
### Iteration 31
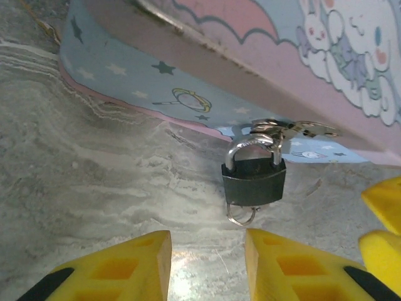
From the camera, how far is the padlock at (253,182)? 0.115 meters, roughly.
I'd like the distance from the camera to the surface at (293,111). Around 0.076 meters.
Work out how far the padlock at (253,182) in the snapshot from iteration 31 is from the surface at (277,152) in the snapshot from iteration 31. They're about 0.019 meters apart.

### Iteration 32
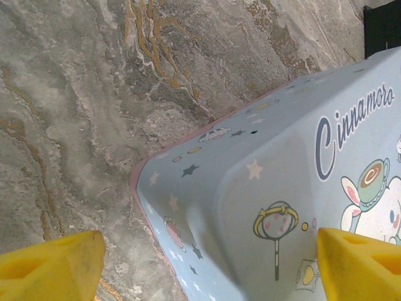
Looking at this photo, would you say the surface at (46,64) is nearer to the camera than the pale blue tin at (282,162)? No
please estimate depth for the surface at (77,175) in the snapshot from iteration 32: Approximately 0.113 meters.
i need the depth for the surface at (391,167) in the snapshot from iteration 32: Around 0.128 meters.
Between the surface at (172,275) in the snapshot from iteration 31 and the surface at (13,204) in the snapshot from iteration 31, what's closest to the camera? It looks like the surface at (13,204) in the snapshot from iteration 31 is nearer.
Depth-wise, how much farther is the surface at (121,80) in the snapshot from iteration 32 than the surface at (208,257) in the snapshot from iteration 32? The gap is 0.042 meters.
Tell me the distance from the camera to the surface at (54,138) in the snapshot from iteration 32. It's 0.107 meters away.
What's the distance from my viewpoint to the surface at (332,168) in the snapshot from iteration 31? That's 0.204 meters.
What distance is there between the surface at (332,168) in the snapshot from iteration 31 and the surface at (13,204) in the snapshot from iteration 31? Best guess: 0.213 meters.
